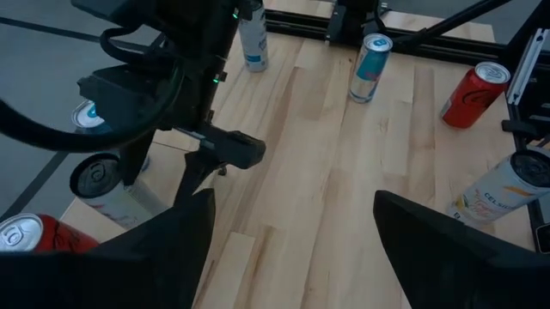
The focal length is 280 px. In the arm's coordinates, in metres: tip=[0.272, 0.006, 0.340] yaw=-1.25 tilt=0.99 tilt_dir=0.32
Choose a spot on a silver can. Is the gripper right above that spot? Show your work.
Silver can: at (96, 176)
Where the gripper would land: below the image
Gap right in the image: about -0.199 m
Gap up in the image: about 0.107 m
Image right, in the arm's axes = (cos(yaw), sin(yaw)) = (cos(-1.25), sin(-1.25)) = (0.315, -0.949)
Image up, in the arm's axes = (-sin(yaw), cos(yaw)) = (0.949, 0.315)
Move = gap right * image right + gap up * image up = -0.199 * (0.315, -0.949) + 0.107 * (0.949, 0.315) = (0.039, 0.223) m
Target = tip + move = (0.272, 0.006) + (0.039, 0.223) = (0.311, 0.229) m
Length of the move = sqrt(0.039^2 + 0.223^2) = 0.226 m
Lined up (within 0.02 m)? 0.226 >= 0.02, so no
